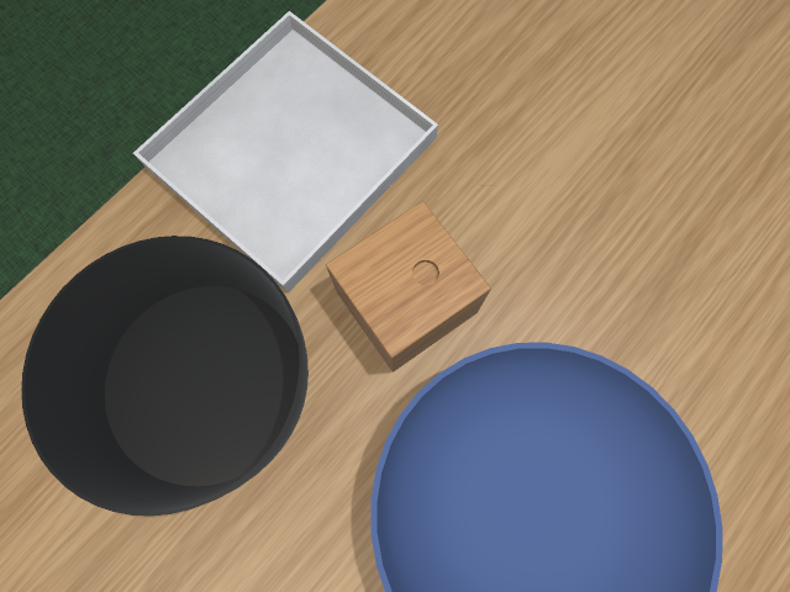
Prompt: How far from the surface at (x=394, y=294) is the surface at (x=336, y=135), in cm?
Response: 13.6 cm

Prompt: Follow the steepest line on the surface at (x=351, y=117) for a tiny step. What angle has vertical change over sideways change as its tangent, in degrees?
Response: 0 degrees

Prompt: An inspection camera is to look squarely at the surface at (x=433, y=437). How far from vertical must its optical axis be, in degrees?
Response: 41 degrees

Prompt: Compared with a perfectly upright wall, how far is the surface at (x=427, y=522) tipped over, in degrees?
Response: 58 degrees

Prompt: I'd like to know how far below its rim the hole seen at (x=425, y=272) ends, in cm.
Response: 0.4 cm

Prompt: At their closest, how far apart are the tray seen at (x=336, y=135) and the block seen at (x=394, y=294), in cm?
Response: 2.2 cm

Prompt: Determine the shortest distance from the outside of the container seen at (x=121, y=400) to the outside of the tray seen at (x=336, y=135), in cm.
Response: 1.0 cm

